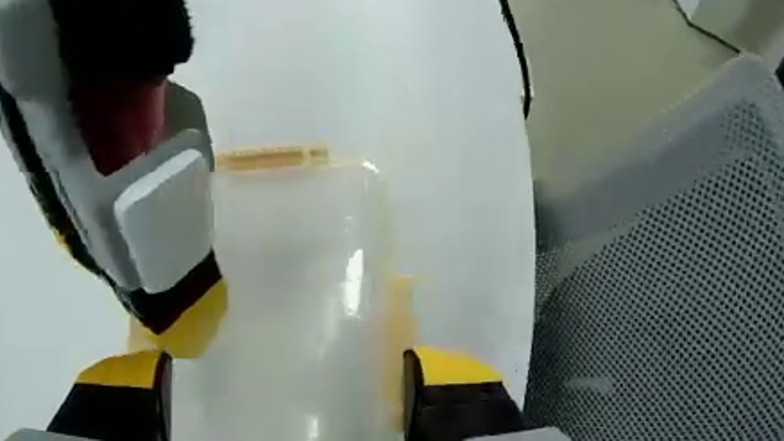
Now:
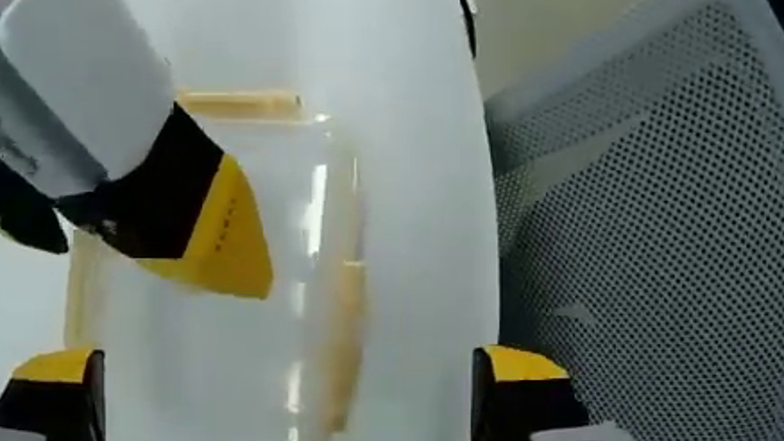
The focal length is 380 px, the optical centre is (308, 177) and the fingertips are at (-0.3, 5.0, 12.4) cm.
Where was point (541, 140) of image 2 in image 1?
[583, 222]
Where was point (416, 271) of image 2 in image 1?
[451, 315]
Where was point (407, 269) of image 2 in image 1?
[441, 313]
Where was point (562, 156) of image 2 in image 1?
[601, 237]
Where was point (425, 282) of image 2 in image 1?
[459, 326]
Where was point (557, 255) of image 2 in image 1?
[586, 323]
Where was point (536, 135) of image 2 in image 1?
[579, 217]
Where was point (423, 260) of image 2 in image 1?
[459, 307]
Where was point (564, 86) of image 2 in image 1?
[609, 176]
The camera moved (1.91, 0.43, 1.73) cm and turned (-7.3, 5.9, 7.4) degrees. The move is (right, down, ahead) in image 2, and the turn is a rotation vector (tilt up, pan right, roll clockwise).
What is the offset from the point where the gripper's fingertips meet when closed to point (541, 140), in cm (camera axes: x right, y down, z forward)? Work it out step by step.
Same point in image 1: (583, 222)
Lens distortion: too large to triangulate
Estimated depth ≈ 19.0 cm
Right of the camera ≈ 13.6 cm
Down from the camera ≈ -2.1 cm
From the fingertips = (right, down, depth) − fingertips = (13.6, -2.1, 19.0) − (-0.3, 5.0, 12.4) = (13.9, -7.1, 6.6) cm
Between the fingers? no
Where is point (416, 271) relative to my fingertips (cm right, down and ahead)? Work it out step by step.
Same point in image 1: (451, 315)
Lens distortion: too large to triangulate
Estimated depth ≈ 18.7 cm
Right of the camera ≈ 5.6 cm
Down from the camera ≈ 4.9 cm
From the fingertips = (right, down, depth) − fingertips = (5.6, 4.9, 18.7) − (-0.3, 5.0, 12.4) = (5.9, -0.1, 6.3) cm
Between the fingers? no
